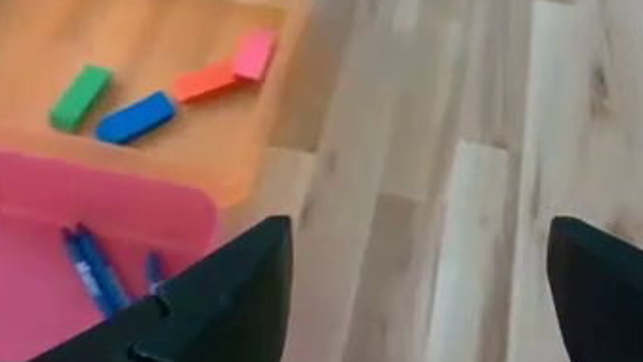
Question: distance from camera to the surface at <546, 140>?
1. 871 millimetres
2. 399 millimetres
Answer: 2. 399 millimetres

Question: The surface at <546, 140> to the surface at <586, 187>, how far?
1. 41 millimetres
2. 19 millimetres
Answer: 1. 41 millimetres

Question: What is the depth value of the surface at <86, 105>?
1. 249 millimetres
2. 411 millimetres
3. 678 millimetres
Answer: 2. 411 millimetres

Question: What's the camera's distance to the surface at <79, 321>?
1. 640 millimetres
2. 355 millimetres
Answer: 2. 355 millimetres

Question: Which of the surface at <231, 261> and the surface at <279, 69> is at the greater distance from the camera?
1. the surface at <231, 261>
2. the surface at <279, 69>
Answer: 2. the surface at <279, 69>

